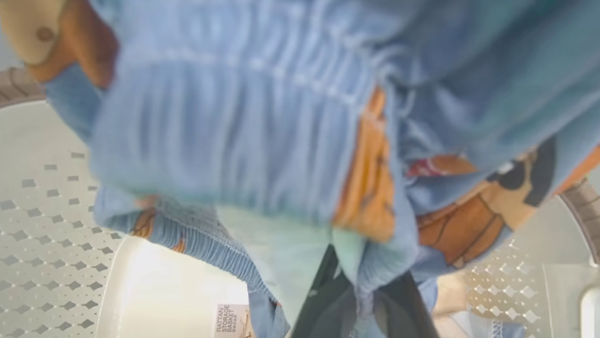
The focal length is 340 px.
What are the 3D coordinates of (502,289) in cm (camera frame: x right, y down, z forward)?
(9.4, 5.6, 14.2)

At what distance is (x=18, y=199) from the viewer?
0.551ft

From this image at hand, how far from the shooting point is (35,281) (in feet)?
0.62

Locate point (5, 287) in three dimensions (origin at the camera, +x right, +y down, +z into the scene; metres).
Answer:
(-0.139, 0.056, 0.176)

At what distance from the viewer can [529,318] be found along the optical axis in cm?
12.9

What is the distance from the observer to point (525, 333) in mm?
129

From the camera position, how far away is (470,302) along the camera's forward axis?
0.16 metres

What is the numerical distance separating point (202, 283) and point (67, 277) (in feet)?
0.23

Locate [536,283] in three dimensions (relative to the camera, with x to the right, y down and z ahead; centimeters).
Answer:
(9.9, 4.8, 12.6)

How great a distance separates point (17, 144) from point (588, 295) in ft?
0.74

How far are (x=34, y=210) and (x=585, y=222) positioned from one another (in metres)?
0.24

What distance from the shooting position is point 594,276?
0.10 meters

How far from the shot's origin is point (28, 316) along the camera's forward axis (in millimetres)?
189

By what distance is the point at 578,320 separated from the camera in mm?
108

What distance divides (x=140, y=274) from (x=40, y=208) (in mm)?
71

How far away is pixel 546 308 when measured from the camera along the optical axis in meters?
0.12
